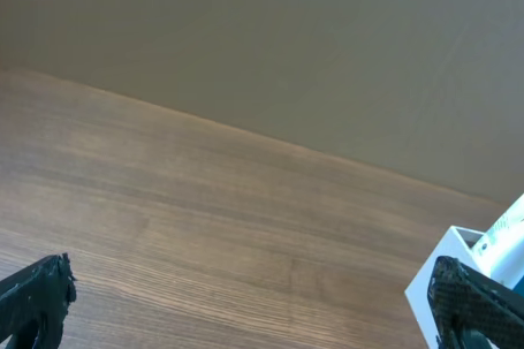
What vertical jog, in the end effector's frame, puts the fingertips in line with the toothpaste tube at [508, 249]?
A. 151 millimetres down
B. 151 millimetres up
A.
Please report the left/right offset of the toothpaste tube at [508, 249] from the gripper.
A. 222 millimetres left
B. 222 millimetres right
B.
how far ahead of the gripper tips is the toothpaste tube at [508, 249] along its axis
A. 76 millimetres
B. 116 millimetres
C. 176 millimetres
C.
